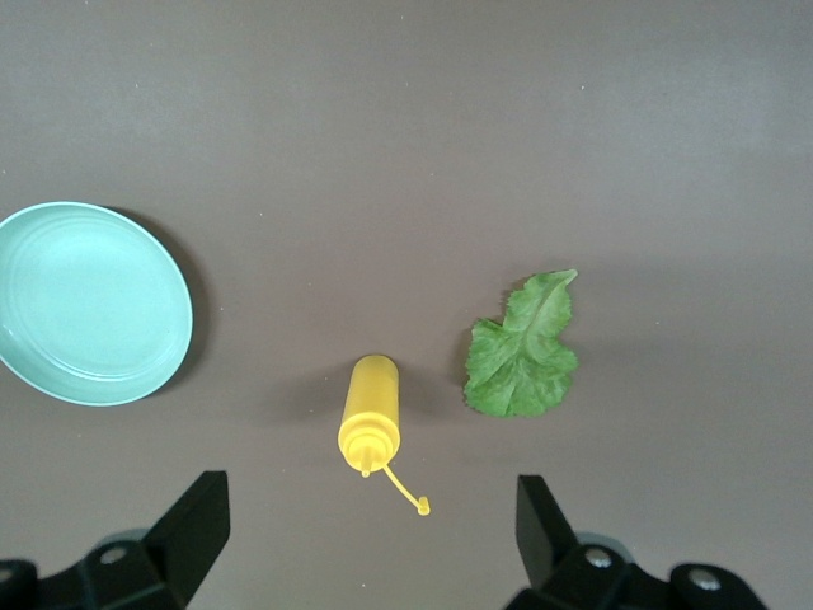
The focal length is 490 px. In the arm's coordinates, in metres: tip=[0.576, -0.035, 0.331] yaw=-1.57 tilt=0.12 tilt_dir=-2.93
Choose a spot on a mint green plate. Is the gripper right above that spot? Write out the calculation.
Mint green plate: pixel (94, 295)
Where the gripper would land: (386, 288)
Offset right in the image ≈ -0.284 m
Offset up in the image ≈ -0.003 m
Image right, in the arm's axes = (cos(yaw), sin(yaw)) = (cos(-1.57), sin(-1.57)) = (0.001, -1.000)
Image up, in the arm's axes = (-sin(yaw), cos(yaw)) = (1.000, 0.001)
Move = offset right × image right + offset up × image up = -0.284 × (0.001, -1.000) + (-0.003) × (1.000, 0.001) = (-0.003, 0.284) m
New position = tip + move = (0.576, -0.035) + (-0.003, 0.284) = (0.573, 0.249) m
Length of the move = √((-0.003)² + 0.284²) = 0.284 m
Lined up (within 0.02 m)? 0.284 ≥ 0.02, so no
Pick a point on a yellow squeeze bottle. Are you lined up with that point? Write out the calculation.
Yellow squeeze bottle: pixel (369, 432)
Where the gripper would land: (386, 288)
Offset right in the image ≈ -0.013 m
Offset up in the image ≈ -0.081 m
Image right, in the arm's axes = (cos(yaw), sin(yaw)) = (cos(-1.57), sin(-1.57)) = (0.001, -1.000)
Image up, in the arm's axes = (-sin(yaw), cos(yaw)) = (1.000, 0.001)
Move = offset right × image right + offset up × image up = -0.013 × (0.001, -1.000) + (-0.081) × (1.000, 0.001) = (-0.081, 0.013) m
New position = tip + move = (0.576, -0.035) + (-0.081, 0.013) = (0.495, -0.022) m
Length of the move = √((-0.081)² + 0.013²) = 0.082 m
Lined up (within 0.02 m)? 0.082 ≥ 0.02, so no
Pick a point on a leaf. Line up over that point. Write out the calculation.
Leaf: pixel (517, 365)
Where the gripper would land: (386, 288)
Offset right in the image ≈ 0.132 m
Offset up in the image ≈ -0.080 m
Image right, in the arm's axes = (cos(yaw), sin(yaw)) = (cos(-1.57), sin(-1.57)) = (0.001, -1.000)
Image up, in the arm's axes = (-sin(yaw), cos(yaw)) = (1.000, 0.001)
Move = offset right × image right + offset up × image up = 0.132 × (0.001, -1.000) + (-0.080) × (1.000, 0.001) = (-0.080, -0.132) m
New position = tip + move = (0.576, -0.035) + (-0.080, -0.132) = (0.496, -0.167) m
Length of the move = √((-0.080)² + (-0.132)²) = 0.154 m
Lined up before moving (within 0.02 m)? 0.154 ≥ 0.02, so no
